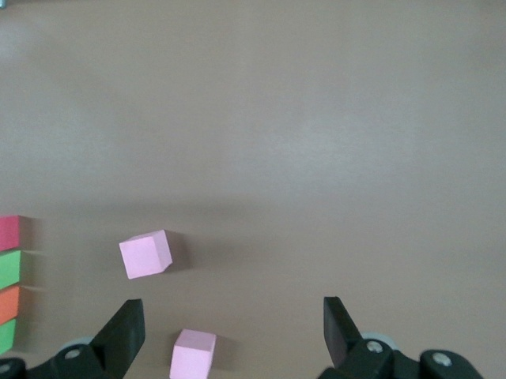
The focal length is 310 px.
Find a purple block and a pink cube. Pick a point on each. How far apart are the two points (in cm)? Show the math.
Purple block: at (146, 252), depth ~ 50.4 cm
Pink cube: at (194, 347), depth ~ 51.8 cm
Offset in the image plane ~ 18.3 cm
Depth offset = 51.8 - 50.4 = 1.4 cm
Straight-line distance = sqrt(offset in the image plane**2 + depth offset**2) = sqrt(18.3**2 + 1.4**2) = 18.4 cm
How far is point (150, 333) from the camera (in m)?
0.58
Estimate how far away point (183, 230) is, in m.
0.56
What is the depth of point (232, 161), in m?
0.55
